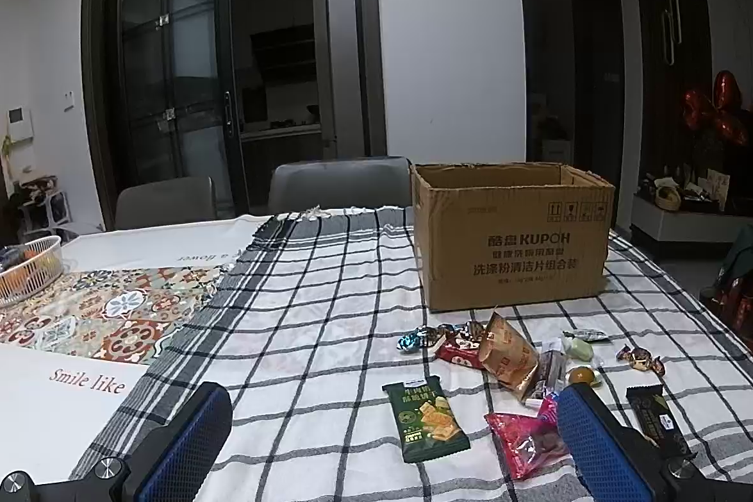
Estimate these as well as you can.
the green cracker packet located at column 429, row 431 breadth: 46 mm
